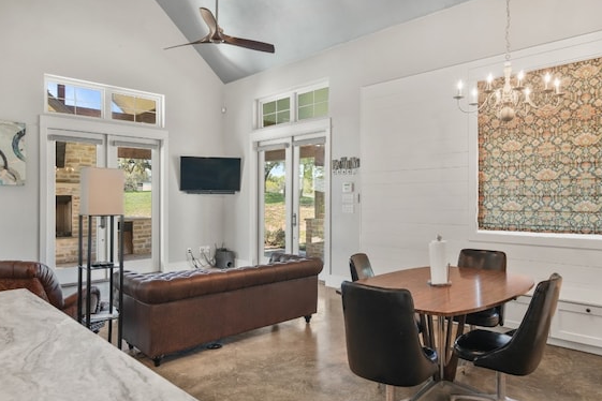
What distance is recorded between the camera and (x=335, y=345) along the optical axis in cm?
386

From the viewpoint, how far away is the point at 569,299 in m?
3.65

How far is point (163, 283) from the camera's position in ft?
10.8

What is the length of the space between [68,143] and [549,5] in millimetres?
6302

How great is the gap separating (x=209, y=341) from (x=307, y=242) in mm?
3385

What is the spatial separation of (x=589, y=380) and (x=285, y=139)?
5.19 metres

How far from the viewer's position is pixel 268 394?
116 inches

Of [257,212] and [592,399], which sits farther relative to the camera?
[257,212]

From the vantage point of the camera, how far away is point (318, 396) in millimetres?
2894

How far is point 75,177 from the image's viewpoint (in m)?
6.33

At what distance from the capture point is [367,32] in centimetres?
572

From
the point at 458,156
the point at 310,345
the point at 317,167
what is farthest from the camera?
the point at 317,167

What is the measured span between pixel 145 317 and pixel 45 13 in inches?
197

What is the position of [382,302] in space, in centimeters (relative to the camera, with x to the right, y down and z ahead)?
(41, 51, 214)

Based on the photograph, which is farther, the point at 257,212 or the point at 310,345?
the point at 257,212

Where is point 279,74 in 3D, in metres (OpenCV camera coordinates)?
(-0.36, -2.10, 7.14)

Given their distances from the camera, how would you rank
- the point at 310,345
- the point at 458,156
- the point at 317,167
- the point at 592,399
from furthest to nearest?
the point at 317,167
the point at 458,156
the point at 310,345
the point at 592,399

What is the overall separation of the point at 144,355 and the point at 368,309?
2.37 m

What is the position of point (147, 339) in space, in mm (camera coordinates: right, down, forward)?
(-1178, 1068, 3303)

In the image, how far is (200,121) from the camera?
781cm

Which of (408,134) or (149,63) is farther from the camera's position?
(149,63)

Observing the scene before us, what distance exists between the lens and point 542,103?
13.7 feet

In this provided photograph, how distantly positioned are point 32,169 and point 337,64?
4464 millimetres
